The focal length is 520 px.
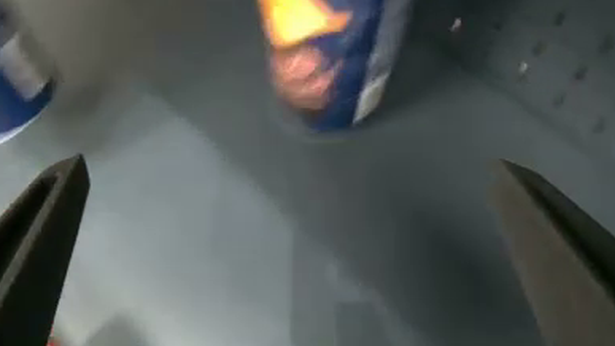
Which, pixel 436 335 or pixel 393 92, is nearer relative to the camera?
pixel 436 335

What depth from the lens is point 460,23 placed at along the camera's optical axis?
0.332 meters

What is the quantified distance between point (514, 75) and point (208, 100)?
0.193 meters

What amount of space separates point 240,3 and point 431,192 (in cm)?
19.5

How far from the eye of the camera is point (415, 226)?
1.011ft

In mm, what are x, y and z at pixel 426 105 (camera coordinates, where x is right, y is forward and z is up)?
(75, 343, 43)

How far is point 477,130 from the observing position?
334 millimetres

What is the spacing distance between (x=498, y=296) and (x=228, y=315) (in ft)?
0.485

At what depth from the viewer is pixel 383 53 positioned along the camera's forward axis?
0.259 m

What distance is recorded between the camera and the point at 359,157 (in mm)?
327

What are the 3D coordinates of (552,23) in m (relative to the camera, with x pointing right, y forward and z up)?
(0.130, 0.293, 0.080)

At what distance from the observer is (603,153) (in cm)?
32.6

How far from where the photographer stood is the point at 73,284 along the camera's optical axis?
0.292 m

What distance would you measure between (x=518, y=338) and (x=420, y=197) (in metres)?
0.092

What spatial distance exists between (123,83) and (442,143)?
0.217 metres

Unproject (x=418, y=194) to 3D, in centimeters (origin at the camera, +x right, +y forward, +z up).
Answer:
(6.5, 31.6, -1.3)

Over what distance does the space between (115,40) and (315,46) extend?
7.52 inches

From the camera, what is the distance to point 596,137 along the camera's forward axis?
1.058 feet

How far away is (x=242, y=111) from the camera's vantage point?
13.45 inches
